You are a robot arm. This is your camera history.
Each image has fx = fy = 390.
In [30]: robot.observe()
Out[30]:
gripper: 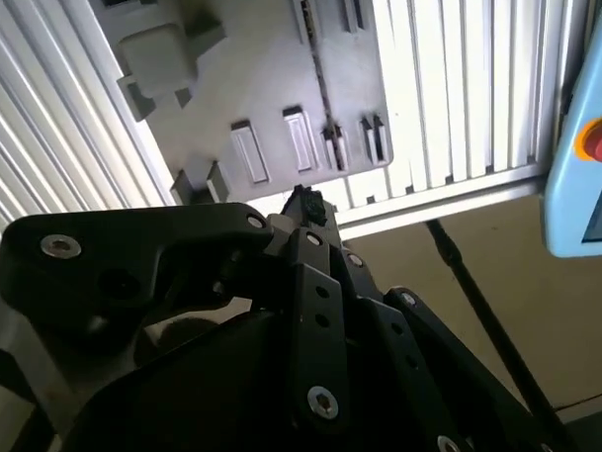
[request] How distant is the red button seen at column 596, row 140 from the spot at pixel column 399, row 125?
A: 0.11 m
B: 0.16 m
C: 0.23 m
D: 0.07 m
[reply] B
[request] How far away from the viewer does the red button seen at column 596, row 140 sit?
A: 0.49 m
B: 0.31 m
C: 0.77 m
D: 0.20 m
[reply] B
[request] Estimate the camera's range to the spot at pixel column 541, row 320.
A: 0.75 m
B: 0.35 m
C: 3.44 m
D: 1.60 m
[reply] D
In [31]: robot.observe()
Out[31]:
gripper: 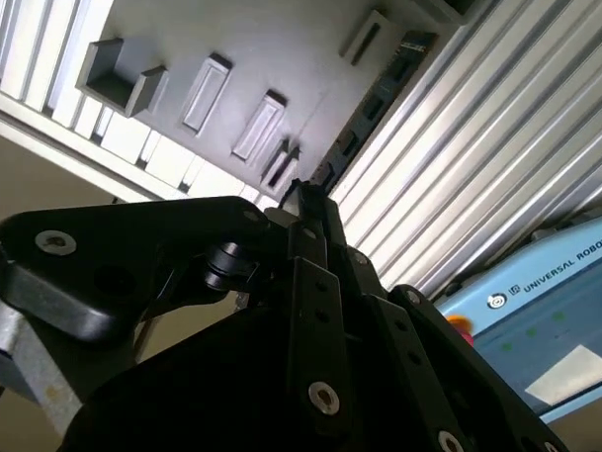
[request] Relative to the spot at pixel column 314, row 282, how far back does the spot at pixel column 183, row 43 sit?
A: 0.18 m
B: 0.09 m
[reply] A
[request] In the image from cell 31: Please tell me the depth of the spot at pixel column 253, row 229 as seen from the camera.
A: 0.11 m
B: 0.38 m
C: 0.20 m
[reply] A
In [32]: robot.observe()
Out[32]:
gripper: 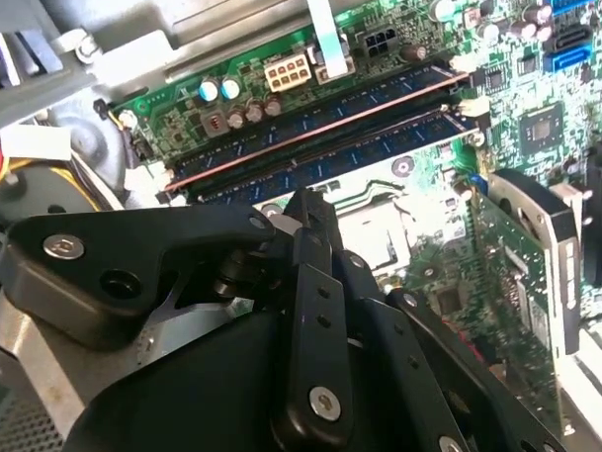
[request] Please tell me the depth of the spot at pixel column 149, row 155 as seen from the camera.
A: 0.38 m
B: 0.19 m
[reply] B
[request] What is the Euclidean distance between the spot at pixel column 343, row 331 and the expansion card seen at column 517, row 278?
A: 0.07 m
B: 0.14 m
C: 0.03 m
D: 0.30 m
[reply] B
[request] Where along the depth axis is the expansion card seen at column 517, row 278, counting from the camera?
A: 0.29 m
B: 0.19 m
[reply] B
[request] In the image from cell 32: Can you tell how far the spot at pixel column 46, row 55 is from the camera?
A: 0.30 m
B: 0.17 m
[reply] B
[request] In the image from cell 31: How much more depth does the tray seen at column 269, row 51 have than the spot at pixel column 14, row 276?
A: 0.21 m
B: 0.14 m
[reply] A
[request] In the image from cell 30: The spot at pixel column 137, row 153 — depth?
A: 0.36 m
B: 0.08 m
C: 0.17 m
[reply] A
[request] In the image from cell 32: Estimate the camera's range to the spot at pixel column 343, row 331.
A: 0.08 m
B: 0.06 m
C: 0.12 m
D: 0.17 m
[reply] A
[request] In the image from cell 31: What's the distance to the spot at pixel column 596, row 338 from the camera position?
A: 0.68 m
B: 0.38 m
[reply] B
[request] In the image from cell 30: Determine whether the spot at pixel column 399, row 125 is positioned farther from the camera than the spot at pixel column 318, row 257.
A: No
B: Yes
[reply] B
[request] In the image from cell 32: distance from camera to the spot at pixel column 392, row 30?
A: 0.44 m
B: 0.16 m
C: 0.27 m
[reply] B
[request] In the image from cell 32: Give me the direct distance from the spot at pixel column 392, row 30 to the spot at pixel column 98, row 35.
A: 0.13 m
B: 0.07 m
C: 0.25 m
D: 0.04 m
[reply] A
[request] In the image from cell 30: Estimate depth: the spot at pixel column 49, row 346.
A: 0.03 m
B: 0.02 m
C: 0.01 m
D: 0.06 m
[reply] D
